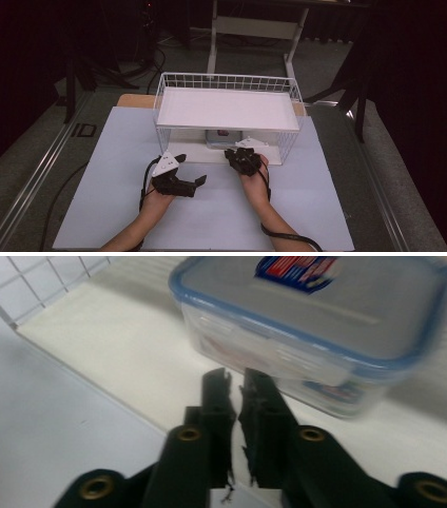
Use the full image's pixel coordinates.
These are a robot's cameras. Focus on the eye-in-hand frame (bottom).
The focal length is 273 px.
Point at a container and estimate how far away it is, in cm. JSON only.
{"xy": [319, 311], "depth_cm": 11.7}
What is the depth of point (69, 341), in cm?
20.0
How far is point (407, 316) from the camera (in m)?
0.11
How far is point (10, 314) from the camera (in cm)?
25.0
